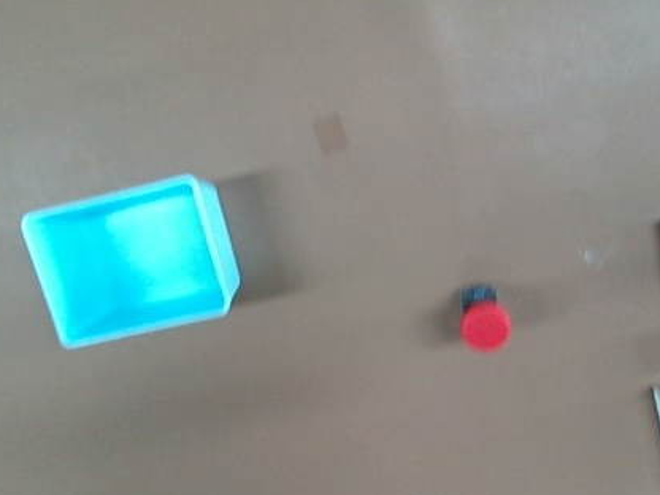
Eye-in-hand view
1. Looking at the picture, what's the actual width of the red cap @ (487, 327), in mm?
~38 millimetres
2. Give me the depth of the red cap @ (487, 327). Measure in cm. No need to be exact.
~47 centimetres
